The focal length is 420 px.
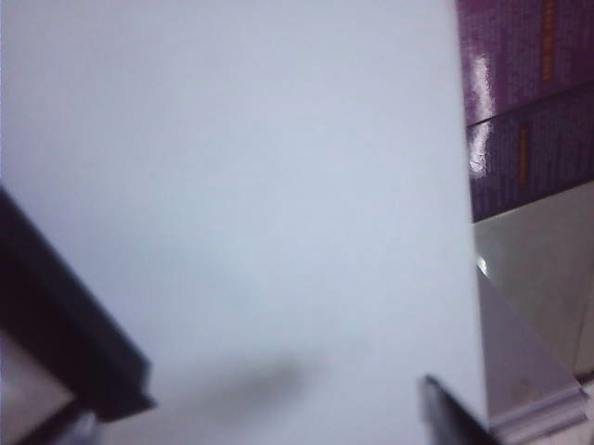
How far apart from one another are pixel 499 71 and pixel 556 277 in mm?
688

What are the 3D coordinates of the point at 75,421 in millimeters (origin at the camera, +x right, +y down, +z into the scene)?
(-43, 37, 80)

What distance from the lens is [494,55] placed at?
0.90m

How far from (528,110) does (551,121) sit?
72mm

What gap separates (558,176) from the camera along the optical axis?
3.505ft

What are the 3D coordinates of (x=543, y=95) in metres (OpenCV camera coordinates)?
(0.539, -0.291, 0.957)

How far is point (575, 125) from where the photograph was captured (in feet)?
3.31

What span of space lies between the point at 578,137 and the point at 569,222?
0.26 m

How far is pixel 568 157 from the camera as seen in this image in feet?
3.43

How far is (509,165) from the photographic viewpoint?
1.04m

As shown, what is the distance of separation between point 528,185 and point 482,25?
42.2 centimetres

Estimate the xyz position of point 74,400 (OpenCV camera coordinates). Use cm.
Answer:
(-4.6, 3.5, 8.4)

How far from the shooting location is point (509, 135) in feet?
3.27

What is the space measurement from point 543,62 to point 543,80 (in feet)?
0.13

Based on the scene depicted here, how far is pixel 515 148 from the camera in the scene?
1.02 m

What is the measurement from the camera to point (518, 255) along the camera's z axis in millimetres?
1212

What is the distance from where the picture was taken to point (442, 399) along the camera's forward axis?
0.09m
